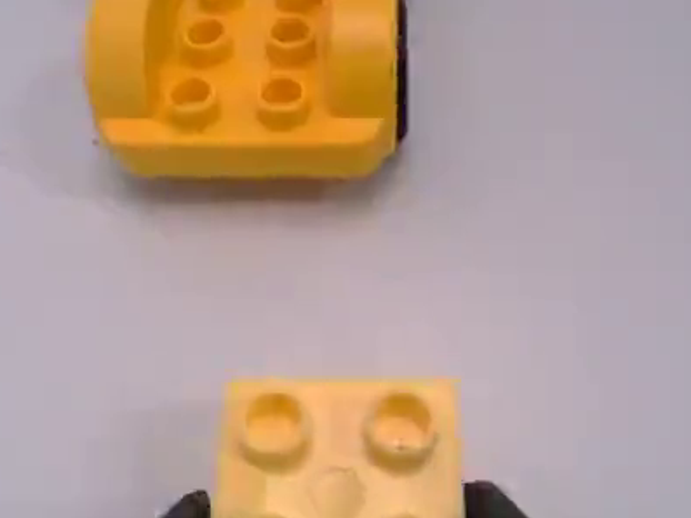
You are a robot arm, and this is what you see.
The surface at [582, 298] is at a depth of 12.2 cm.
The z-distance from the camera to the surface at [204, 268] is 12.9 cm.
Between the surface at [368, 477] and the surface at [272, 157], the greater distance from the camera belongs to the surface at [272, 157].
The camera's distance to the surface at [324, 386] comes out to 9.1 cm.
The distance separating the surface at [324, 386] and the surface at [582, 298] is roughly 5.6 cm.
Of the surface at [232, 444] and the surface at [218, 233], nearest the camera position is the surface at [232, 444].
